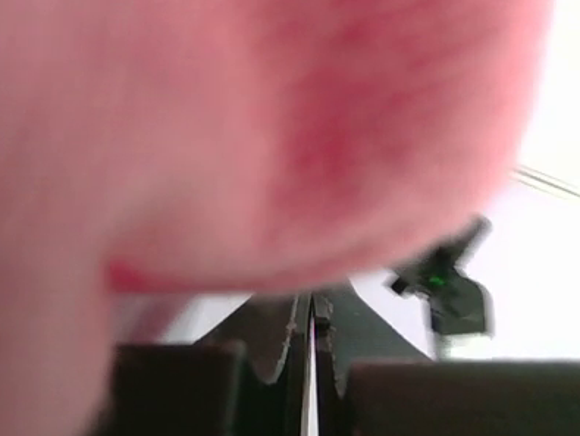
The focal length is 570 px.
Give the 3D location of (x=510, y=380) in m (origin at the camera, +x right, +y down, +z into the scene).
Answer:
(0.013, 0.010, 0.034)

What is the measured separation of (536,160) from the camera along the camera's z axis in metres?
1.076

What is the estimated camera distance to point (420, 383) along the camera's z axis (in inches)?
1.51

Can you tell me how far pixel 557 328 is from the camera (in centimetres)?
101.8

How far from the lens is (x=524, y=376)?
3.4cm

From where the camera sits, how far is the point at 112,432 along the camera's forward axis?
3.4 cm

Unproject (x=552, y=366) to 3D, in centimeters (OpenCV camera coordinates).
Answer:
(1.6, 0.9, 3.5)

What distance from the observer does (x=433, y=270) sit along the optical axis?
0.662 m

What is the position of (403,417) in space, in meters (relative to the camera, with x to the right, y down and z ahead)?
(0.008, 0.014, 0.040)

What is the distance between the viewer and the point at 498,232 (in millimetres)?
1066

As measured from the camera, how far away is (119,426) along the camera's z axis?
0.034 metres

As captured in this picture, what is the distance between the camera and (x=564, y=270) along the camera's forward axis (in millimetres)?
1050

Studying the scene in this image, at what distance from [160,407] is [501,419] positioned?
2.1 cm
